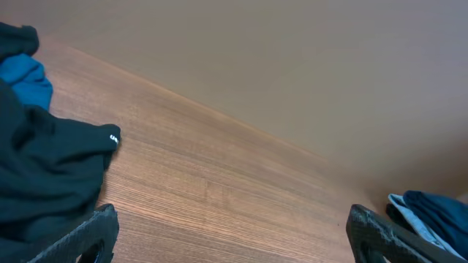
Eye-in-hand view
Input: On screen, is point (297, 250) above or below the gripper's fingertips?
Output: In the picture, point (297, 250) is below the gripper's fingertips.
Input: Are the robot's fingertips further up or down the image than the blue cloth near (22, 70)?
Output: The robot's fingertips are further down in the image.
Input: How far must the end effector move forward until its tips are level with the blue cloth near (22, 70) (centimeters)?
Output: 28.7 cm.
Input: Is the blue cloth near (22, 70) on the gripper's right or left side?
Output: It's left for the blue cloth near (22, 70).
